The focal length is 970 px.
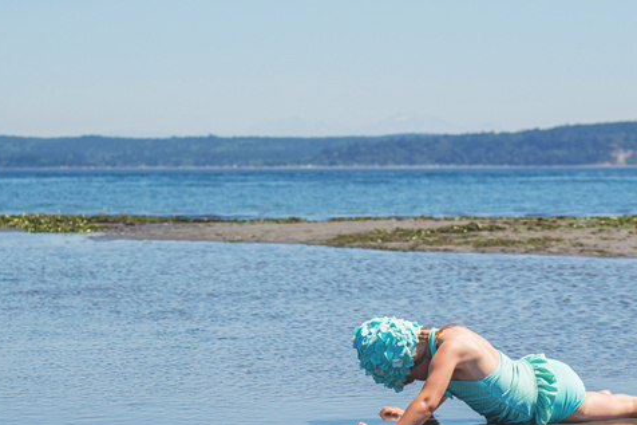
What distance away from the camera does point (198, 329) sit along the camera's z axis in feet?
44.6

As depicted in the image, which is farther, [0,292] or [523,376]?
[0,292]

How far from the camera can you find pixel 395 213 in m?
56.0

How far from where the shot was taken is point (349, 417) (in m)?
8.59

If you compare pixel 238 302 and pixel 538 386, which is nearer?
pixel 538 386

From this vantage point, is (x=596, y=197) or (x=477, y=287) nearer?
(x=477, y=287)

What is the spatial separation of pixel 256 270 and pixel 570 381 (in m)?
14.4

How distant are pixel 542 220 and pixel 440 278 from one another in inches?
704

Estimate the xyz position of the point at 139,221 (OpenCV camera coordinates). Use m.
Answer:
(-7.83, 0.40, 42.30)

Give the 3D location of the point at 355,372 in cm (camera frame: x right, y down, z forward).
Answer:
(40, 174, 1063)

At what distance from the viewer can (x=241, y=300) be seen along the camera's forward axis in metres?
16.7

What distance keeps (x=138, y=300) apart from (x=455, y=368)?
9.78 metres

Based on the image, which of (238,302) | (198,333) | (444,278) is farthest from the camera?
(444,278)

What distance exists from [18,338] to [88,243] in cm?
1975

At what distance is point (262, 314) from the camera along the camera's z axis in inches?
593

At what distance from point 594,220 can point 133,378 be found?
96.4ft

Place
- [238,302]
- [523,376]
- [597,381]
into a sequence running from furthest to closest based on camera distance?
[238,302] > [597,381] > [523,376]

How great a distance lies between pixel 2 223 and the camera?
137 feet

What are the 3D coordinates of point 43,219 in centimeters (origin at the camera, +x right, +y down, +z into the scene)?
(-1235, 29, 4305)

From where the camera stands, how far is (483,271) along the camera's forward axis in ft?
70.9

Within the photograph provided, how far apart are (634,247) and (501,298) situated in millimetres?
11213

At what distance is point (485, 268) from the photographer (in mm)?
22215

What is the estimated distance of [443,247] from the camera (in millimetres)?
28178
